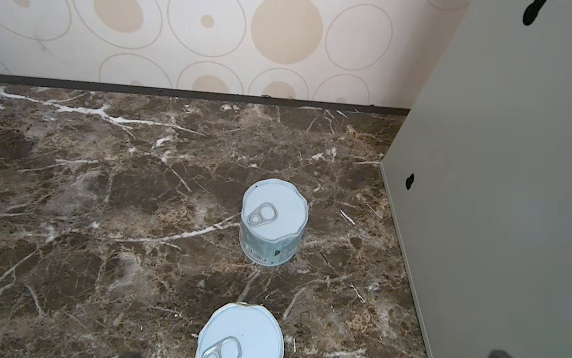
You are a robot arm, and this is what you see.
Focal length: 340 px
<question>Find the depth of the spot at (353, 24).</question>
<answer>about 49.3 cm</answer>
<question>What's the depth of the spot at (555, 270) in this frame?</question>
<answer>about 20.7 cm</answer>
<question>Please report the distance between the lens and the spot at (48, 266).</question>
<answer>about 37.4 cm</answer>
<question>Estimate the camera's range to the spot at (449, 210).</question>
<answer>about 32.5 cm</answer>
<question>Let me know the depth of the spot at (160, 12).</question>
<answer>about 47.0 cm</answer>
